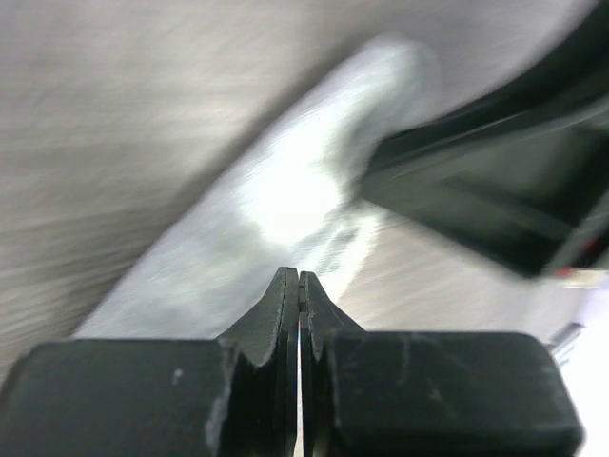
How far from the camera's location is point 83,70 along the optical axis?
11.5cm

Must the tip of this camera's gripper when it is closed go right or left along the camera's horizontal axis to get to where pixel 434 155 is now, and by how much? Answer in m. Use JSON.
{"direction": "right", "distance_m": 0.050}

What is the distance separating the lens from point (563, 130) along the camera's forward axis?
122mm

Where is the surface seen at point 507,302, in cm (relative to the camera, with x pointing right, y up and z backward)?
(21.5, -7.6, -39.5)

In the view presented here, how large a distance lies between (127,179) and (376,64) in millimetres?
113

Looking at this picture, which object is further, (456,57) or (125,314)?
(456,57)

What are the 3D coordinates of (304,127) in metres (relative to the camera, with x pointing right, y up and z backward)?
(0.000, 0.043, -0.155)

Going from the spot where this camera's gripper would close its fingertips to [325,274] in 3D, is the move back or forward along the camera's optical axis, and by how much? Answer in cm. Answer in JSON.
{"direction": "forward", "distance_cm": 3.3}

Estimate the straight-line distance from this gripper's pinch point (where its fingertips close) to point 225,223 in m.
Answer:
0.035

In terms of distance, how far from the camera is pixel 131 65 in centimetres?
12.2

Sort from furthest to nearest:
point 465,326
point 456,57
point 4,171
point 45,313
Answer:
point 465,326 > point 456,57 > point 45,313 > point 4,171

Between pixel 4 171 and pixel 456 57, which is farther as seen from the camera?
pixel 456 57

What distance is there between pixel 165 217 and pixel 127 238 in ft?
0.052

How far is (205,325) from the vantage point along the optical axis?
0.149 metres

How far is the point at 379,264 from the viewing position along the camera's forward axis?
9.39 inches

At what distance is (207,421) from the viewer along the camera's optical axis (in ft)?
0.097

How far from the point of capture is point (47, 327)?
135 millimetres

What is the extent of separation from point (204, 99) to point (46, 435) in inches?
5.09

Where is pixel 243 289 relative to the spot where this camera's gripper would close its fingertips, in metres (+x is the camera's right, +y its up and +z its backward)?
(-0.023, -0.007, -0.007)

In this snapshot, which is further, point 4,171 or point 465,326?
point 465,326

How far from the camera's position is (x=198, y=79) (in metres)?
0.136

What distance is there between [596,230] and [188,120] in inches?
6.08

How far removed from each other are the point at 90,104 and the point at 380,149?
11.1cm

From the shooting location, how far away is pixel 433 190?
14.3 cm

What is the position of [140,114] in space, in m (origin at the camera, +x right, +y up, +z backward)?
(-0.057, 0.040, -0.129)

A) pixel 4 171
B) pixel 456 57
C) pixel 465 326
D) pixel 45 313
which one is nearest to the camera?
pixel 4 171
